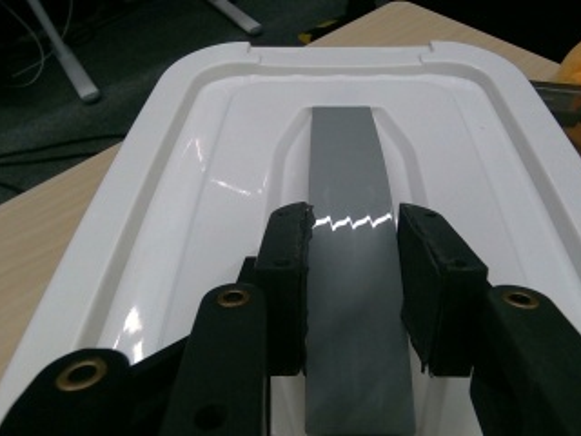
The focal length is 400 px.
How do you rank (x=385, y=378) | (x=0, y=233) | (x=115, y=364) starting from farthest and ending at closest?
(x=0, y=233) > (x=385, y=378) > (x=115, y=364)

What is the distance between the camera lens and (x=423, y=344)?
83mm

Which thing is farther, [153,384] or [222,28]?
[222,28]

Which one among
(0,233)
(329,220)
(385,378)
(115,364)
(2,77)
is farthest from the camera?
(2,77)

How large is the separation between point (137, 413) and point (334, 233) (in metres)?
0.070

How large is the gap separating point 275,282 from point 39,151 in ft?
5.287

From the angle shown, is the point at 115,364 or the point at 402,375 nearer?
the point at 115,364

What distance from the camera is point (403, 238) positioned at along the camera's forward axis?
105 millimetres

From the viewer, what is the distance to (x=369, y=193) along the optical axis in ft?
0.432

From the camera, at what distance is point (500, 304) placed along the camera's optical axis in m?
0.067

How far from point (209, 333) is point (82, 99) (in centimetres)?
173.3

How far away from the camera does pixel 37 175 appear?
134.9 centimetres

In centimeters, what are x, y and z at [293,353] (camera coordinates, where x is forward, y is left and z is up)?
(8.2, -0.1, -2.8)

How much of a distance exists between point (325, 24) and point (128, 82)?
891mm

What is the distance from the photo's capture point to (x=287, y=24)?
1809mm

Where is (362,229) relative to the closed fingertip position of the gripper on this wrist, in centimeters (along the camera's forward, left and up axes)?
(0.5, -0.4, 0.4)

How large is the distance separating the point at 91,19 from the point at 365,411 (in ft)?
7.680

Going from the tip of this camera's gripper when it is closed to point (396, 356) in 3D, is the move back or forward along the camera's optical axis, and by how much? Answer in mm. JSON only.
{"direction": "back", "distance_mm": 22}

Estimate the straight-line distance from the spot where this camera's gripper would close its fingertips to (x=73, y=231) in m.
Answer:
0.345

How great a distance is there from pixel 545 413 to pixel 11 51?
7.366 ft

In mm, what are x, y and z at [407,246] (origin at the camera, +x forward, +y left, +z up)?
(98, -30, -7)

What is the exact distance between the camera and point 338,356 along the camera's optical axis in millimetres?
90

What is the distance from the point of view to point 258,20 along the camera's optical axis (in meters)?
1.852

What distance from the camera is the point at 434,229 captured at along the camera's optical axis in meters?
0.091

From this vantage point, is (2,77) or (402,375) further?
(2,77)

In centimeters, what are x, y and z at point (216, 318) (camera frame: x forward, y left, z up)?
(6.8, 1.2, -1.7)

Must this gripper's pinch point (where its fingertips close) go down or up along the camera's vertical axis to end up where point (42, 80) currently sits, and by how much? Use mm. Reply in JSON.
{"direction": "up", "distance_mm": 570}
